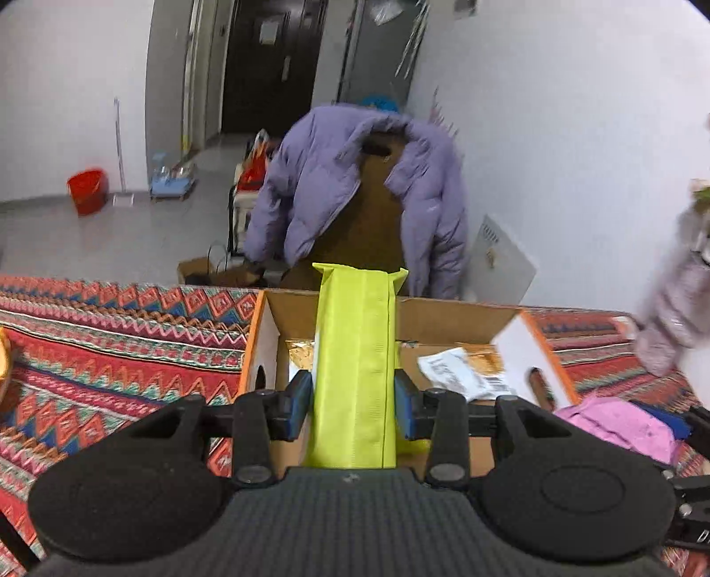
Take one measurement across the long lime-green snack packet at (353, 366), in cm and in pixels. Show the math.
Actual size ≈ 3.4 cm
Edge pixels: (314, 365), (394, 369)
Apparent size = sqrt((394 - 314)^2 + (369 - 365)^2) = 80 px
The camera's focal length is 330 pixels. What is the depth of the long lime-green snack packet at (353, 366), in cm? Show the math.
Depth = focal length * actual size / apparent size = 330 * 3.4 / 80 = 14.0 cm
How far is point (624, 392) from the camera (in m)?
0.387
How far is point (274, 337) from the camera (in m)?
0.354
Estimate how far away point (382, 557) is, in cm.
3.8
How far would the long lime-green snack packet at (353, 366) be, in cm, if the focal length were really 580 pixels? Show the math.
Depth = focal length * actual size / apparent size = 580 * 3.4 / 80 = 24.6 cm
